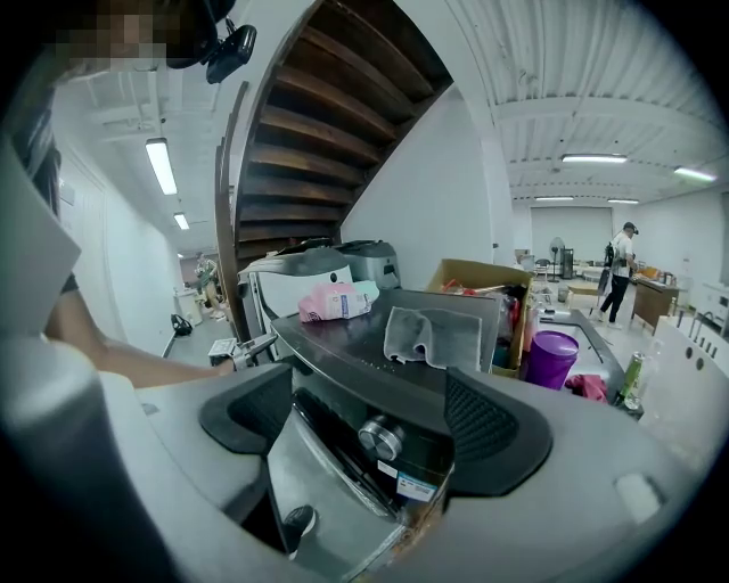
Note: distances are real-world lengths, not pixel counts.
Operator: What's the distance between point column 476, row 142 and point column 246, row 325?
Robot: 2.62 metres.
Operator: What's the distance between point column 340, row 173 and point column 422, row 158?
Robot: 0.75 metres.
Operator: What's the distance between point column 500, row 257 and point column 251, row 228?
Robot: 2.58 metres.
